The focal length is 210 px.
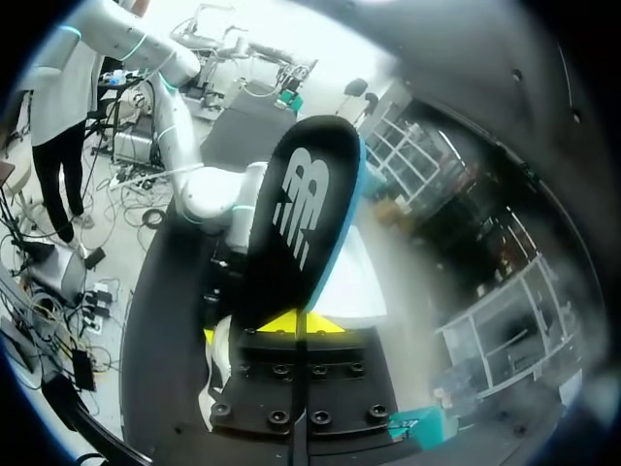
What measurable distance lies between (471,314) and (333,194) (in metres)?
2.83

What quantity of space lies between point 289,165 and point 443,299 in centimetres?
389.3

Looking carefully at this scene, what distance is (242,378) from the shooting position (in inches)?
2.54

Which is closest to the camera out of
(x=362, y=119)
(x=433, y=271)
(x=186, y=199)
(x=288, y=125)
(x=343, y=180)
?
(x=343, y=180)

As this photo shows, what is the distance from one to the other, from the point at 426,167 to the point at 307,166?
3.91m

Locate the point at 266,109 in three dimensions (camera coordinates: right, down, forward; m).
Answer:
(-0.375, -1.239, 1.740)

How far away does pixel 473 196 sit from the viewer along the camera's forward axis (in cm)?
341.5

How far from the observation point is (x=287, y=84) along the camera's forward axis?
4.019 feet

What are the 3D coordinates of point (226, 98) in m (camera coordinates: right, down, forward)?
(-1.476, -2.579, 3.075)

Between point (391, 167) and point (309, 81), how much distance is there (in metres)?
2.49

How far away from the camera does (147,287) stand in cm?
34.1

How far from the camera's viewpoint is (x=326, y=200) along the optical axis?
0.365 feet

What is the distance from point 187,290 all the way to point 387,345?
1.86 meters

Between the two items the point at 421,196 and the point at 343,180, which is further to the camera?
the point at 421,196

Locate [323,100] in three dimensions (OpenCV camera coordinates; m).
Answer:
(0.420, -2.885, 3.739)

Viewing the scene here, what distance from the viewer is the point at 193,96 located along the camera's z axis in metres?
2.21

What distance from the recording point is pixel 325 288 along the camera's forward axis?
0.49 meters

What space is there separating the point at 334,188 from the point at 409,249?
3766mm

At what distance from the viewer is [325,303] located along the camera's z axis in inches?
18.01

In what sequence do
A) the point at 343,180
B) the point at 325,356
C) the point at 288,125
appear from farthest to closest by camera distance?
the point at 288,125 → the point at 343,180 → the point at 325,356

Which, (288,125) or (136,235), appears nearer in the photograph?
(136,235)

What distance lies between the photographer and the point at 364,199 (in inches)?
143.07
